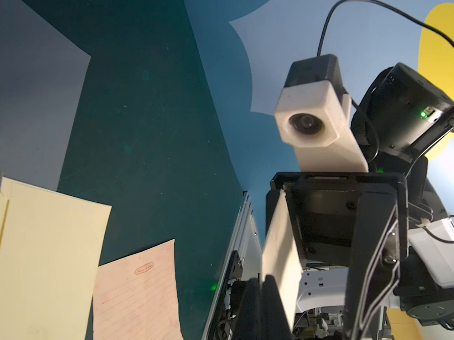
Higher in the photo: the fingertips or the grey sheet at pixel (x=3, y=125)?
In the photo, the grey sheet at pixel (x=3, y=125) appears higher than the fingertips.
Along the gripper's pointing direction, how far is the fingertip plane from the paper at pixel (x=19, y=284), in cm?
Approximately 5.2 cm.
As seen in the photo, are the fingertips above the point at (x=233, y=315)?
Yes.
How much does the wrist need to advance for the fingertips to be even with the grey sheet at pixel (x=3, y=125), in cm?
Looks like 10.5 cm.
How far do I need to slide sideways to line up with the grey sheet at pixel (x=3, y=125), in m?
I'd say 0.195 m to the left.
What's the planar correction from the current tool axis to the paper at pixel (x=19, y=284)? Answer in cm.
Move the gripper 18.0 cm to the left and 7.8 cm down.
